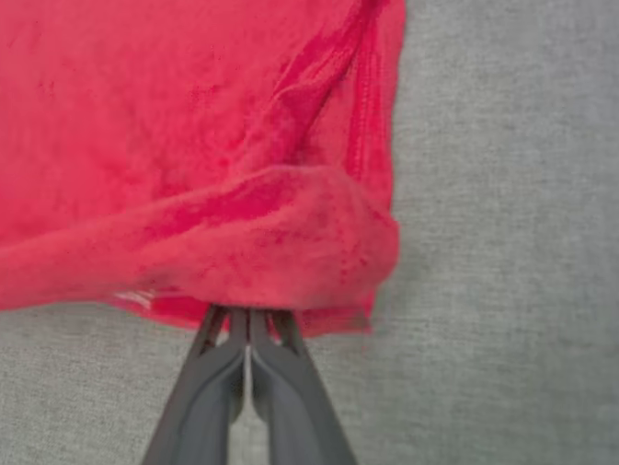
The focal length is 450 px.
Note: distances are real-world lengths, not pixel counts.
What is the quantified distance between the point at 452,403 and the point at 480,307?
0.100ft

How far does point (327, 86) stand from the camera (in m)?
0.180

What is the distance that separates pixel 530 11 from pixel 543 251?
0.298 ft

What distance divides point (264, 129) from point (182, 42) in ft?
0.245

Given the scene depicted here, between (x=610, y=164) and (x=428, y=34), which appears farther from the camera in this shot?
(x=428, y=34)

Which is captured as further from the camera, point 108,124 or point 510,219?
point 108,124

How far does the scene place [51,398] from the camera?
16.7 centimetres

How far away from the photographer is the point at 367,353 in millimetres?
148

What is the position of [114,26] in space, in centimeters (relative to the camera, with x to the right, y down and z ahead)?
(-10.2, -10.8, 22.9)

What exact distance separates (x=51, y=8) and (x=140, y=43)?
0.082 m

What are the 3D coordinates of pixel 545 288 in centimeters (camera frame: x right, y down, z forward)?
(7.0, 1.7, 14.4)

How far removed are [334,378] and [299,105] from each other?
0.101 meters

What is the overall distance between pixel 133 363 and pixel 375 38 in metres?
0.156

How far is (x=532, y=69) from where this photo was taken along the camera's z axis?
6.66 inches

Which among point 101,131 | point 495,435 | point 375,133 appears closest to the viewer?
point 495,435

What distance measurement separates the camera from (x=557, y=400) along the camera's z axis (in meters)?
0.135

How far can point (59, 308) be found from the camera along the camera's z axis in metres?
0.176

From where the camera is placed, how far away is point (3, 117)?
0.733 ft

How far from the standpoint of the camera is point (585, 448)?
0.427 ft

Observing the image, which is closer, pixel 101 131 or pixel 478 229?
pixel 478 229

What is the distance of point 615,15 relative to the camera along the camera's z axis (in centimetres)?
17.0

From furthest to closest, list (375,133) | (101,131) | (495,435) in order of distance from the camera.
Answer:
(101,131)
(375,133)
(495,435)

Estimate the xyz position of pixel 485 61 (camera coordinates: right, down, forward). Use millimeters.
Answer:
(61, -60, 174)
